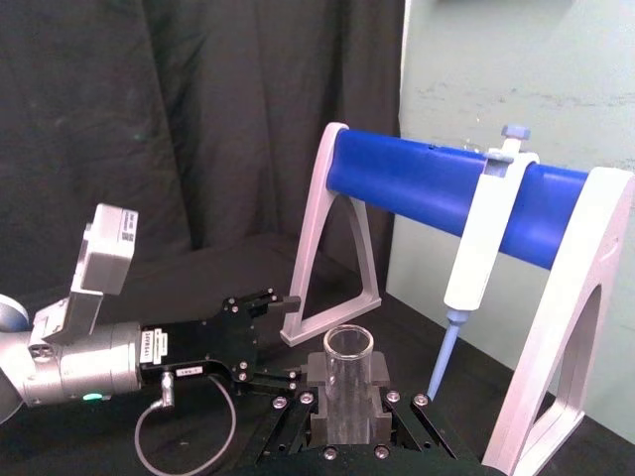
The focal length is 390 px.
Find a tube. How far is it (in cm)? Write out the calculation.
Position in the image: (347, 342)
Edges: (325, 384), (370, 384)
Size in the image = 370 - 325 = 45 px
Real size ≈ 1.6 cm
Depth = focal length × real size / size in the image = 390 × 1.6 / 45 = 13.9 cm
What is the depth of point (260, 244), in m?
0.806
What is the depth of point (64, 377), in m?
0.288
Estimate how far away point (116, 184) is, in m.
0.651
